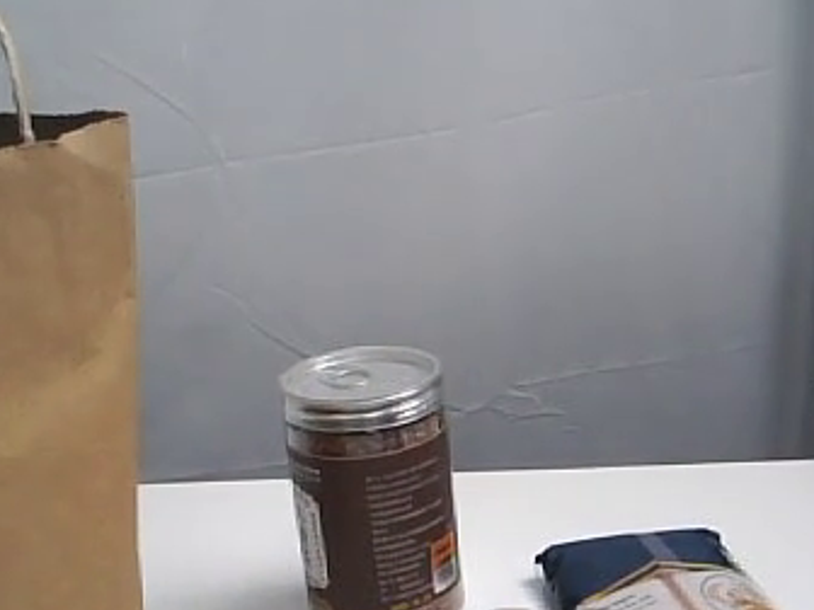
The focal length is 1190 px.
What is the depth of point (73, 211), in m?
0.341
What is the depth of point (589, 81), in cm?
88.2
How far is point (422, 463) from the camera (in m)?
0.521
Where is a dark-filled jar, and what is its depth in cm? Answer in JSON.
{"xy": [374, 502], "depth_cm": 51.5}
